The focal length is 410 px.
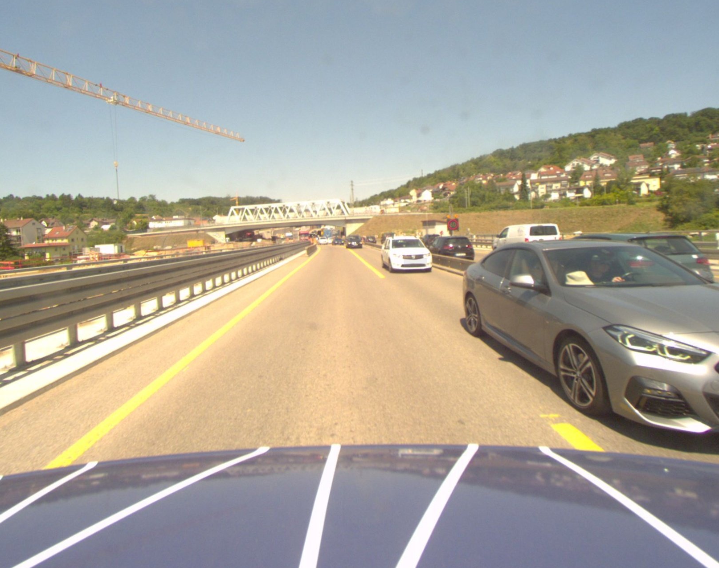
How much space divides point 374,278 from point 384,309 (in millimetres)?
6448

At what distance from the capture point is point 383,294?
460 inches

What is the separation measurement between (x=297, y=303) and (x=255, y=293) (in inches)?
98.7

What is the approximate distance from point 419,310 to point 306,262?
728 inches

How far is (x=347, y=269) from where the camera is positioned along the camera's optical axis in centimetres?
2018

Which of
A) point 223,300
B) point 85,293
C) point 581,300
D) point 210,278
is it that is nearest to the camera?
point 581,300

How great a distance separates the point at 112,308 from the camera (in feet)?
21.1

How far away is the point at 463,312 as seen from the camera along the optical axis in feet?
21.4

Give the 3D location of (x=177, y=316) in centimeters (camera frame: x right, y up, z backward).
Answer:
(-400, -69, -878)

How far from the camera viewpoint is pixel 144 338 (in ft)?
22.5

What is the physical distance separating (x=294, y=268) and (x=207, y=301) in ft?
37.6

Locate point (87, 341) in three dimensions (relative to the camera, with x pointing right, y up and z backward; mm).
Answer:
(-4594, -959, -6736)

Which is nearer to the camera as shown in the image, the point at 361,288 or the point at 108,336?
the point at 108,336

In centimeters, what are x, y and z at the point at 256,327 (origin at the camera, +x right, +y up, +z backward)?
(-198, -81, -779)

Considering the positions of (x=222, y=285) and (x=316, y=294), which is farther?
(x=222, y=285)

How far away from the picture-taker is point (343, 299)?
36.0 feet

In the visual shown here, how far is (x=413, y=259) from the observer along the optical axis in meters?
17.5

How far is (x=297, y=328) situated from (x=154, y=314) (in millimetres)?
3774

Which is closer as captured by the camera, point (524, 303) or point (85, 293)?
point (524, 303)

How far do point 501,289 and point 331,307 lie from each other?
17.0ft

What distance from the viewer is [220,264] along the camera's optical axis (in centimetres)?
1266

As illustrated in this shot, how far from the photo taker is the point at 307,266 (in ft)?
75.8

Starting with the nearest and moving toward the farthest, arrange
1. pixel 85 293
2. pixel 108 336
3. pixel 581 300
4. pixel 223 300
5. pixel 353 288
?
pixel 581 300
pixel 85 293
pixel 108 336
pixel 223 300
pixel 353 288
